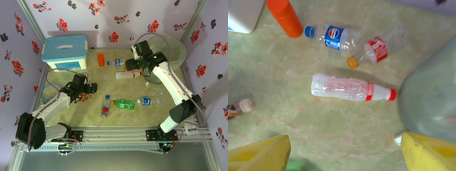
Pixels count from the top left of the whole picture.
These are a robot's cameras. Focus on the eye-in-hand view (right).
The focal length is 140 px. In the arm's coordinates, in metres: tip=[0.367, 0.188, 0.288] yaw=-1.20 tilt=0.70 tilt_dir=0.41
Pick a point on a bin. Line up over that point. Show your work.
Bin: pixel (431, 96)
Where the gripper would land: (349, 128)
Gap right in the picture ≈ 0.130 m
Gap up in the picture ≈ 0.048 m
Picture right, in the arm's axes = (cos(yaw), sin(yaw)) = (cos(-1.20), sin(-1.20)) = (0.362, -0.932)
Picture up, in the arm's axes = (-sin(yaw), cos(yaw)) = (0.932, 0.362)
Move = gap right × picture right + gap up × picture up = 0.130 × (0.362, -0.932) + 0.048 × (0.932, 0.362) = (0.092, -0.104) m
New position = tip + move = (0.367, 0.188) + (0.092, -0.104) = (0.459, 0.084) m
Length of the move = √(0.092² + (-0.104)²) = 0.139 m
Lined up already (within 0.02 m)? 0.139 ≥ 0.02, so no
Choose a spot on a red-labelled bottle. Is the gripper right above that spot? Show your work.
Red-labelled bottle: pixel (370, 53)
Where the gripper would land: (349, 128)
Gap right in the picture ≈ 0.058 m
Gap up in the picture ≈ 0.173 m
Picture right, in the arm's axes = (cos(yaw), sin(yaw)) = (cos(-1.20), sin(-1.20)) = (0.362, -0.932)
Picture up, in the arm's axes = (-sin(yaw), cos(yaw)) = (0.932, 0.362)
Move = gap right × picture right + gap up × picture up = 0.058 × (0.362, -0.932) + 0.173 × (0.932, 0.362) = (0.182, 0.009) m
New position = tip + move = (0.367, 0.188) + (0.182, 0.009) = (0.549, 0.197) m
Length of the move = √(0.182² + 0.009²) = 0.182 m
Lined up (within 0.02 m)? 0.182 ≥ 0.02, so no
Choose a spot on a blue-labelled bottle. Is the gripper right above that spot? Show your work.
Blue-labelled bottle: pixel (335, 37)
Where the gripper would land: (349, 128)
Gap right in the picture ≈ -0.027 m
Gap up in the picture ≈ 0.218 m
Picture right, in the arm's axes = (cos(yaw), sin(yaw)) = (cos(-1.20), sin(-1.20)) = (0.362, -0.932)
Picture up, in the arm's axes = (-sin(yaw), cos(yaw)) = (0.932, 0.362)
Move = gap right × picture right + gap up × picture up = -0.027 × (0.362, -0.932) + 0.218 × (0.932, 0.362) = (0.193, 0.104) m
New position = tip + move = (0.367, 0.188) + (0.193, 0.104) = (0.560, 0.292) m
Length of the move = √(0.193² + 0.104²) = 0.219 m
Lined up (within 0.02 m)? 0.219 ≥ 0.02, so no
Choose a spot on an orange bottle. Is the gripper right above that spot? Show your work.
Orange bottle: pixel (285, 16)
Where the gripper would land: (349, 128)
Gap right in the picture ≈ -0.143 m
Gap up in the picture ≈ 0.259 m
Picture right, in the arm's axes = (cos(yaw), sin(yaw)) = (cos(-1.20), sin(-1.20)) = (0.362, -0.932)
Picture up, in the arm's axes = (-sin(yaw), cos(yaw)) = (0.932, 0.362)
Move = gap right × picture right + gap up × picture up = -0.143 × (0.362, -0.932) + 0.259 × (0.932, 0.362) = (0.190, 0.227) m
New position = tip + move = (0.367, 0.188) + (0.190, 0.227) = (0.557, 0.415) m
Length of the move = √(0.190² + 0.227²) = 0.296 m
Lined up (within 0.02 m)? 0.296 ≥ 0.02, so no
